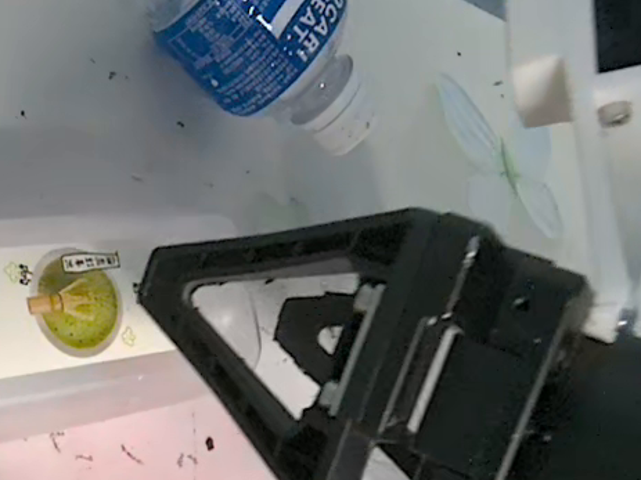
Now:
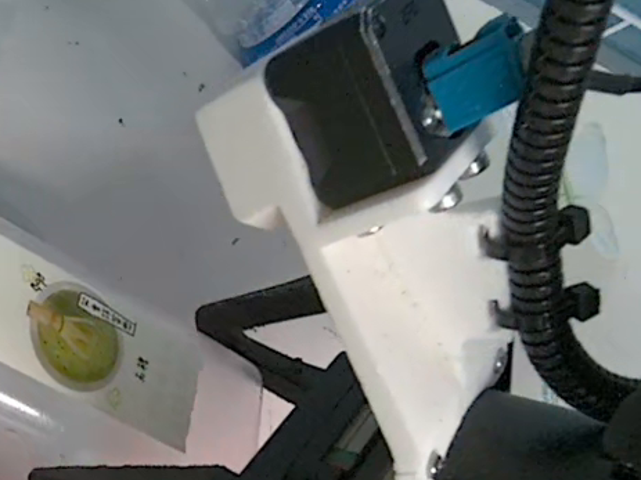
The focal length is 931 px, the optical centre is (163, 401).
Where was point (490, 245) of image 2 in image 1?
moved
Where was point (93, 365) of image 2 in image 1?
moved
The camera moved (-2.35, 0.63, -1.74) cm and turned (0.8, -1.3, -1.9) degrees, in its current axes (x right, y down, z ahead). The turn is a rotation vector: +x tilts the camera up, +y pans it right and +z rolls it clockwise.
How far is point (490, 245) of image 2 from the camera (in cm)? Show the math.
Match in image 1: it moved, so can't triangulate
Depth ≈ 16.7 cm
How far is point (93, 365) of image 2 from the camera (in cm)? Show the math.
Match in image 1: it moved, so can't triangulate
Depth ≈ 25.6 cm
